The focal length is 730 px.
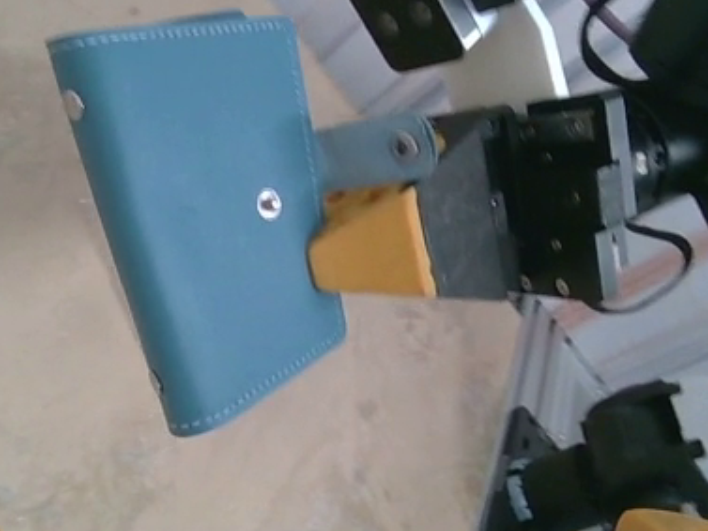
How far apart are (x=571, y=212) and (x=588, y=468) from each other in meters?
0.36

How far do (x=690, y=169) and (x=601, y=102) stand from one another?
92mm

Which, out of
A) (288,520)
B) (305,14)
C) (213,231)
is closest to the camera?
(213,231)

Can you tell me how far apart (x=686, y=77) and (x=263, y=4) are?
0.53 metres

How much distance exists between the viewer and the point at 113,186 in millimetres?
172

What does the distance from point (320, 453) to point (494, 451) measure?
220 millimetres

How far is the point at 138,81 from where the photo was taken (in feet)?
0.57

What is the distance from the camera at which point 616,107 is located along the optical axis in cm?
23.9

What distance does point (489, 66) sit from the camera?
0.900 feet

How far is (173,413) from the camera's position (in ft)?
0.61

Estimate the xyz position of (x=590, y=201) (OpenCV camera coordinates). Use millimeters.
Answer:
(75, -20, 239)

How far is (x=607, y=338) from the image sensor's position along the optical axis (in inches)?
34.00

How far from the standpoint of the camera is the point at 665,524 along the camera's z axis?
87mm

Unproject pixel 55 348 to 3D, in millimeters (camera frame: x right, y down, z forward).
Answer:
(-147, 41, 350)

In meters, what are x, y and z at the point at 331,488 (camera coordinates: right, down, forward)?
(-0.014, 0.137, 0.448)

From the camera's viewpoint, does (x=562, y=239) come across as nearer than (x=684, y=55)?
Yes

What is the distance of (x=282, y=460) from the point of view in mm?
428

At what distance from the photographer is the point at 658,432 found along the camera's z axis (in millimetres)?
516

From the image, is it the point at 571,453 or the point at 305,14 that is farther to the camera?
the point at 305,14

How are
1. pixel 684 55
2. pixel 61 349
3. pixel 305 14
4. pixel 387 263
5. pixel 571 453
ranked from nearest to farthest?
pixel 387 263
pixel 684 55
pixel 61 349
pixel 571 453
pixel 305 14

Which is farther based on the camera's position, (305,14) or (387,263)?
(305,14)

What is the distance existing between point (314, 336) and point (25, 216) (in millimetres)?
227

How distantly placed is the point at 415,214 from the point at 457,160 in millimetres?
24
